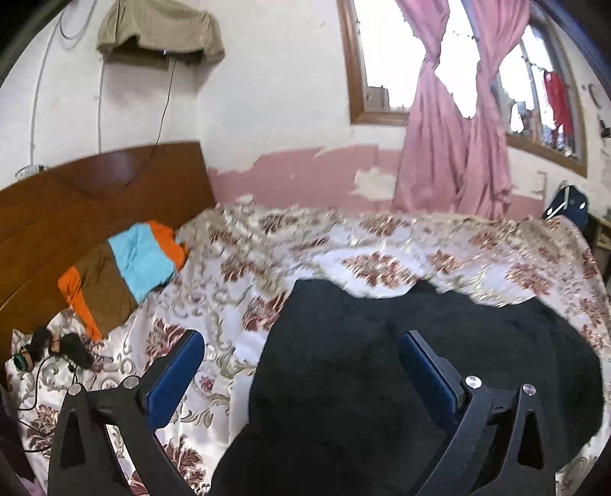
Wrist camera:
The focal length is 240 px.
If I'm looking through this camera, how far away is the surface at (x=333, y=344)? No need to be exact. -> Close to 20 centimeters.
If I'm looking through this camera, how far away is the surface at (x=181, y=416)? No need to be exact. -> Close to 27 centimeters.
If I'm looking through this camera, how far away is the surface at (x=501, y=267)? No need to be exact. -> Close to 46 centimeters.
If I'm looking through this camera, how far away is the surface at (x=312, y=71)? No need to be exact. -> Close to 94 centimeters.
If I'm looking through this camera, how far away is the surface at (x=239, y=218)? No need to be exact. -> Close to 111 centimeters.
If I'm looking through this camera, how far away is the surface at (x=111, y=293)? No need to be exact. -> Close to 54 centimeters.
